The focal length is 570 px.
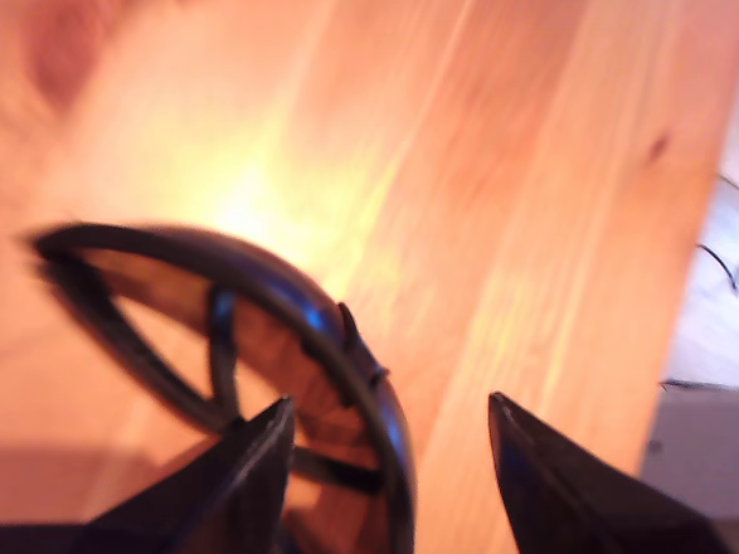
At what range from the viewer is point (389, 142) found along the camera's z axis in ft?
0.588

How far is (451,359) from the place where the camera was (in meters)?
0.181

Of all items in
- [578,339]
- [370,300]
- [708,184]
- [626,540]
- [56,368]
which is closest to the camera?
[626,540]

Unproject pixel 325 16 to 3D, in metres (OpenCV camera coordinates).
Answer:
(-0.013, -0.078, 0.174)

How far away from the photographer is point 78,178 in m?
0.148

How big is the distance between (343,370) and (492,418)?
1.46 inches

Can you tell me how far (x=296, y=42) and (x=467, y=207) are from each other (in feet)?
0.240

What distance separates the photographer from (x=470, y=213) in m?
0.188

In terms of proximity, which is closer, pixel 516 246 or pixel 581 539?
pixel 581 539

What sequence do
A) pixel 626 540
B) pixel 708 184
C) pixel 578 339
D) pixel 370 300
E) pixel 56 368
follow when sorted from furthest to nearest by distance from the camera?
1. pixel 708 184
2. pixel 578 339
3. pixel 370 300
4. pixel 56 368
5. pixel 626 540

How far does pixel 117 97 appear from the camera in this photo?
152 mm

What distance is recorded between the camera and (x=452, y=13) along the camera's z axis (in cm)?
19.0

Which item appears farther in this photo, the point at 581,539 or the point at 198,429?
the point at 198,429

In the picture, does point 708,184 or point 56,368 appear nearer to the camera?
point 56,368

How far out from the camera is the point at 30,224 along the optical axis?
0.144 meters

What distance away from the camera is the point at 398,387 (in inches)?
6.83

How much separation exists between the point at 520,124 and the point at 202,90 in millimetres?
105

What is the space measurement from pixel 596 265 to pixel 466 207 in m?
0.055

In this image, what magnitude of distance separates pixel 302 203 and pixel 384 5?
0.069m

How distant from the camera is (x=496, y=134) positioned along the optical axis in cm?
19.3

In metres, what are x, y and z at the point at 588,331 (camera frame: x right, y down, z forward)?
(0.077, 0.019, 0.200)

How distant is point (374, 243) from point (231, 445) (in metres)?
0.085

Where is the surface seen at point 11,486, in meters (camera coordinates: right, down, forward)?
(-0.087, 0.051, 0.139)
